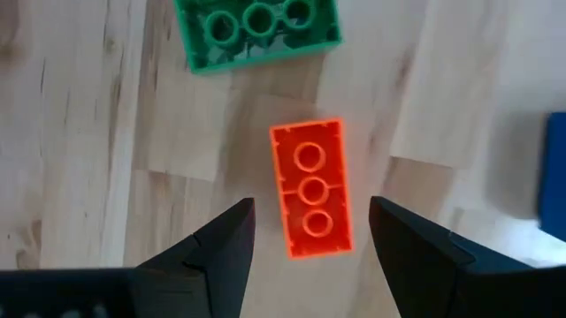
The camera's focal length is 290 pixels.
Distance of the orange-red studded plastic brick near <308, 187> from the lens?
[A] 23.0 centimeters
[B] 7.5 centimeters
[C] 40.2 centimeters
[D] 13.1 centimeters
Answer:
[D]
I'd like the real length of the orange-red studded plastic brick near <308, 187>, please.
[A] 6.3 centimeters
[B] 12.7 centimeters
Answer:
[A]
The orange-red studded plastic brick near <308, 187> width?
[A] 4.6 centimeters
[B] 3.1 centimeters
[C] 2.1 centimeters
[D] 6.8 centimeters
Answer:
[B]
